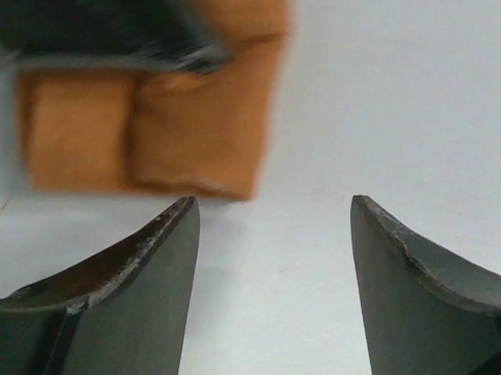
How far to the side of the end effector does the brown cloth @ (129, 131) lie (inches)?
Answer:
2.4 in to the left
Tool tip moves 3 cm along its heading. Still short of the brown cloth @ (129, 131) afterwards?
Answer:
yes
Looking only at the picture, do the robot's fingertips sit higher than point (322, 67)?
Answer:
no
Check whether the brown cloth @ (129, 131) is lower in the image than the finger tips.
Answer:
no
